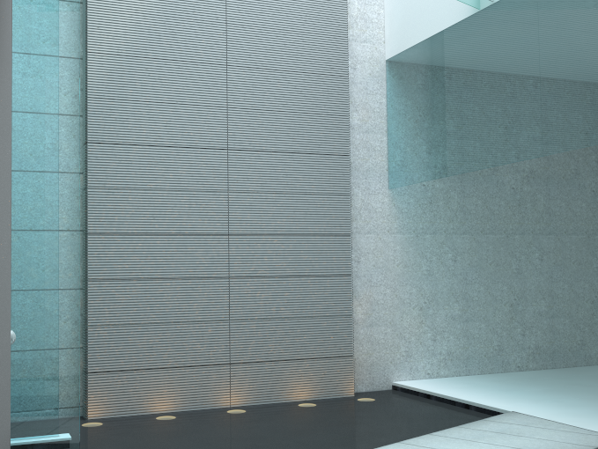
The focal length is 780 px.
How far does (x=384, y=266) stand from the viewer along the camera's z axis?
635 cm

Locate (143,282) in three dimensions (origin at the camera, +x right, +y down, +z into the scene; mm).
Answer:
(-1075, 398, 5403)

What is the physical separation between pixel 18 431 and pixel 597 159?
19.0 feet

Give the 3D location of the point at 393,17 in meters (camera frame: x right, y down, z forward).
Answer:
(0.77, -1.69, 6.36)

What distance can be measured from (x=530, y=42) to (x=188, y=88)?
2.37m

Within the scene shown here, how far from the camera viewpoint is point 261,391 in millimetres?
5677

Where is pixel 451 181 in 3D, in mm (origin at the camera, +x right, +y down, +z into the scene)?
(1303, -365, 6653)

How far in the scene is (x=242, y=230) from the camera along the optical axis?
572 cm

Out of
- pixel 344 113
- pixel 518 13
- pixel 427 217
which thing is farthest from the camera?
pixel 427 217

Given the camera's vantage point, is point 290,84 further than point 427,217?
No

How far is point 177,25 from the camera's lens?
18.4 feet

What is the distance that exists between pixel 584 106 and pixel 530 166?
8.81ft

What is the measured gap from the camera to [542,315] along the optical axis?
693cm

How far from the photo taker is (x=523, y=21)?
485 cm

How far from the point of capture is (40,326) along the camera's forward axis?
11.5ft

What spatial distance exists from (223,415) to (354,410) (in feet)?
2.95

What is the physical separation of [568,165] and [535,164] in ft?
1.26

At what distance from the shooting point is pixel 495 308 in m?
6.75

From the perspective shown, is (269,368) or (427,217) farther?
(427,217)

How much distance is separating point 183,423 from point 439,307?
99.2 inches

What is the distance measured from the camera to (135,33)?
5.49 m

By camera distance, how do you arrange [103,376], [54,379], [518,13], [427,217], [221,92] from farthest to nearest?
1. [427,217]
2. [221,92]
3. [103,376]
4. [518,13]
5. [54,379]
